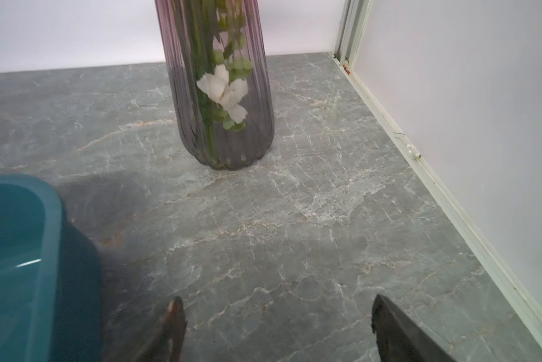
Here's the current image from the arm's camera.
Q: fingertip offset to the teal tray located at (50, 217) in gripper frame?
(a) left by 122 millimeters, down by 23 millimeters, forward by 32 millimeters
(b) right by 122 millimeters, down by 23 millimeters, forward by 32 millimeters
(c) left by 122 millimeters, up by 23 millimeters, forward by 32 millimeters
(d) right by 122 millimeters, up by 23 millimeters, forward by 32 millimeters
-> c
